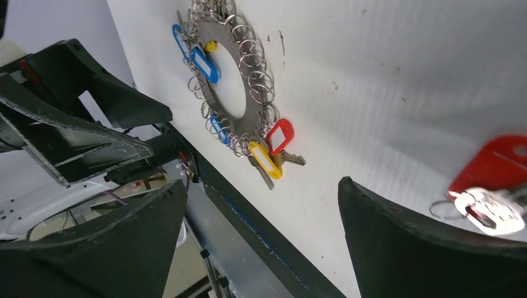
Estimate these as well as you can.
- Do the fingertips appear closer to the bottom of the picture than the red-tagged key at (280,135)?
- Yes.
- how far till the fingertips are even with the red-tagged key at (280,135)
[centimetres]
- Roughly 8.4 cm.
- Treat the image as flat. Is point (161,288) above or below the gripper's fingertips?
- Point (161,288) appears below the gripper's fingertips in the image.
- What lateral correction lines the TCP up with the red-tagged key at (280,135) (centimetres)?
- My estimate is 1.6 cm to the right.
